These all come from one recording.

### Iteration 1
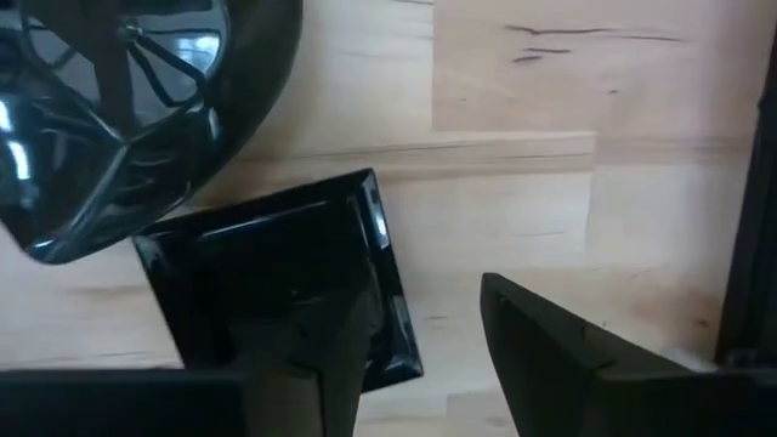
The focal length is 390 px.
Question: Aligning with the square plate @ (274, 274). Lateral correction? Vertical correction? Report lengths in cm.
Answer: left by 4.4, up by 0.1


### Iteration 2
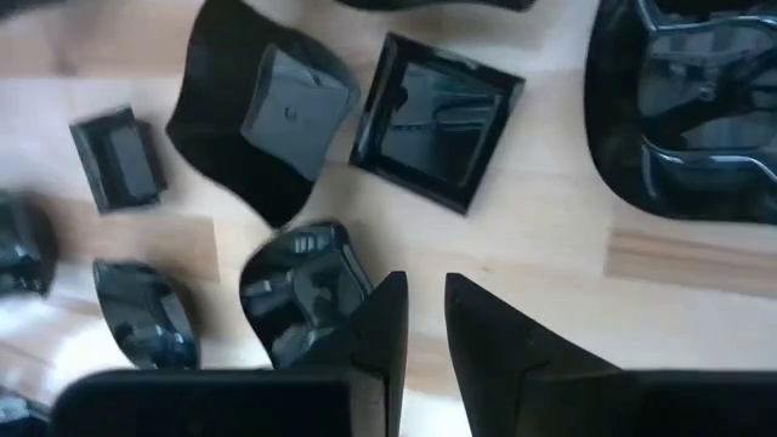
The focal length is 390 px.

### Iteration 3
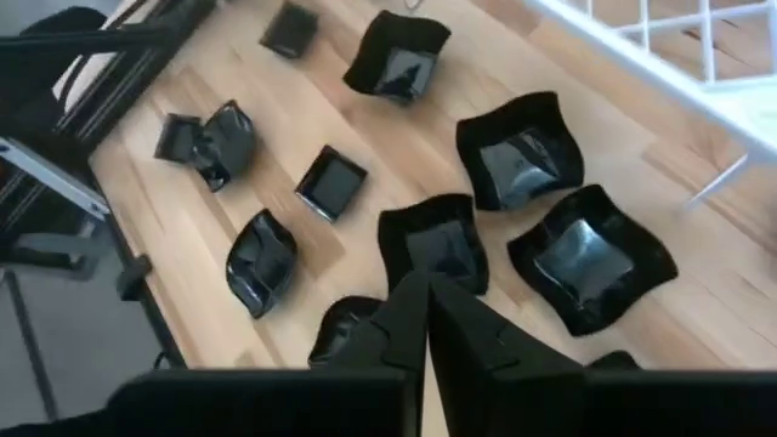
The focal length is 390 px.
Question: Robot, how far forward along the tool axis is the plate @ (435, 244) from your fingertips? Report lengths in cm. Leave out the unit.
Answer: 23.0


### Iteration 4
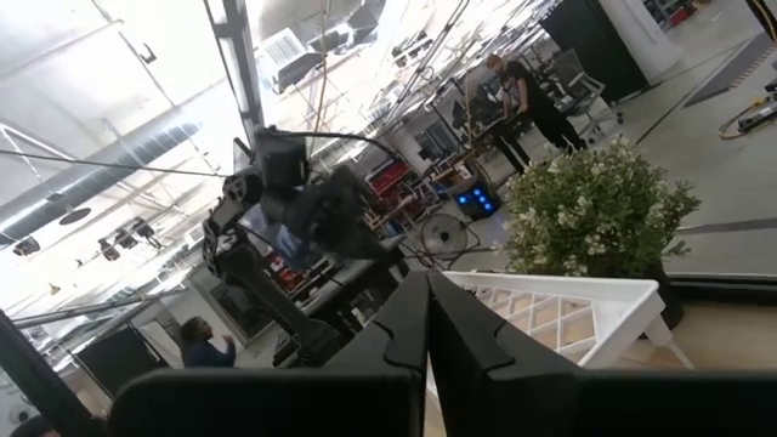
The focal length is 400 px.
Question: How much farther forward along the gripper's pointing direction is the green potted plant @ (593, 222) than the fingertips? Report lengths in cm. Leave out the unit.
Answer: 23.9


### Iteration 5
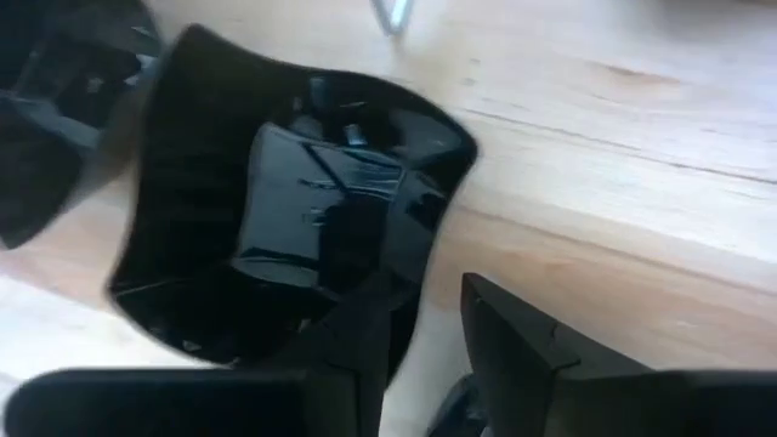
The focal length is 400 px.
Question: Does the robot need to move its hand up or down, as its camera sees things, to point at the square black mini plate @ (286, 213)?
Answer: up

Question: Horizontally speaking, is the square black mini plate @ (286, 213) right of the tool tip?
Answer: no


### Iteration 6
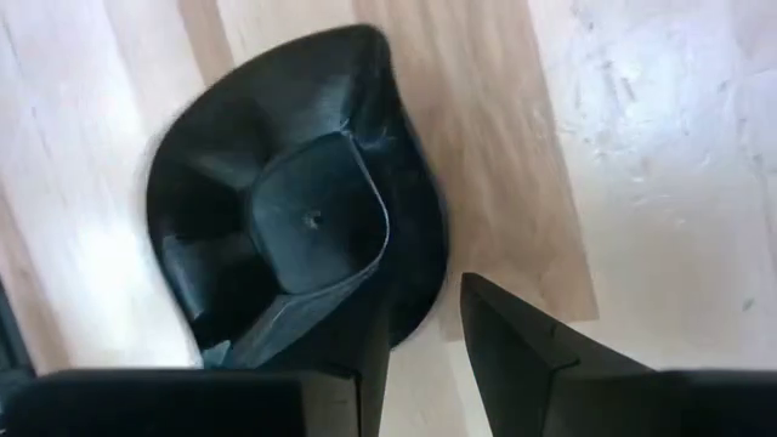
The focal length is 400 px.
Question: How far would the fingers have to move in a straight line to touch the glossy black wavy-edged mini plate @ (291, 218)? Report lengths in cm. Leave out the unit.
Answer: 4.5

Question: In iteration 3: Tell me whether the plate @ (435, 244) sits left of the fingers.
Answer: no

